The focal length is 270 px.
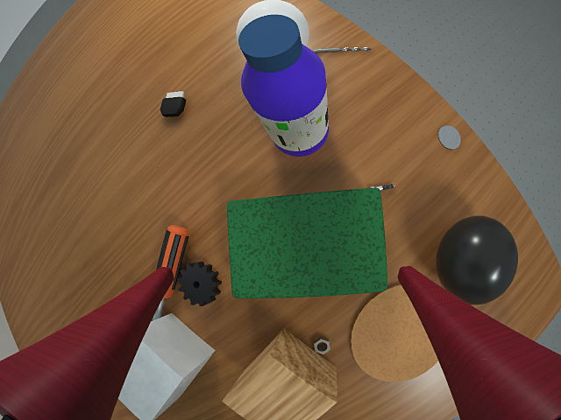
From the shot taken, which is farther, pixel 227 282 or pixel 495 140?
pixel 495 140

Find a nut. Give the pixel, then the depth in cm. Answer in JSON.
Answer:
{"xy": [318, 348], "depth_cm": 20.5}

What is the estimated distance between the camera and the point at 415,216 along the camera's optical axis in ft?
0.674

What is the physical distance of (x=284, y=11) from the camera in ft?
0.589

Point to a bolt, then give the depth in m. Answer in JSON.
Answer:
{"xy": [385, 186], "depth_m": 0.208}

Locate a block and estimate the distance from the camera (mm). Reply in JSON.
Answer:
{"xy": [285, 383], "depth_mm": 154}

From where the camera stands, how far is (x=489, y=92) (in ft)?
2.728

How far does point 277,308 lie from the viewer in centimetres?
21.9

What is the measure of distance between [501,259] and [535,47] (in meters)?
1.643

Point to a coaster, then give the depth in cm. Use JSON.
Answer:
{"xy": [391, 338], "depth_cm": 19.5}

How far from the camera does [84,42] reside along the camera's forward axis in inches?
12.75

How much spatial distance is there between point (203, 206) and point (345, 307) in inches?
6.02

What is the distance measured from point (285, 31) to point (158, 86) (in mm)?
223

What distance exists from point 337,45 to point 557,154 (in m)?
1.290

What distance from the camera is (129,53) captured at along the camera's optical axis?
28.9cm

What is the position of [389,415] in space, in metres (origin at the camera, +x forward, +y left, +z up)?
(0.188, -0.102, -0.193)

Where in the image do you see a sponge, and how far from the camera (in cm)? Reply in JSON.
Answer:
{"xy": [308, 245], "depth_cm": 18.2}

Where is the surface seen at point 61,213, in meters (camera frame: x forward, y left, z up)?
(0.282, 0.296, -0.004)

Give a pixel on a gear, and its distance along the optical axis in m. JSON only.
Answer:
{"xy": [204, 280], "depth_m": 0.221}

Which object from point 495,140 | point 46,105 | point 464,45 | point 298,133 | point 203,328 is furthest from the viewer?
point 464,45

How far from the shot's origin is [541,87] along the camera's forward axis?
2.531 ft

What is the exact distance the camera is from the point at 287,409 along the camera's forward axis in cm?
15.2

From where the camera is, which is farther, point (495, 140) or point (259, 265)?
point (495, 140)
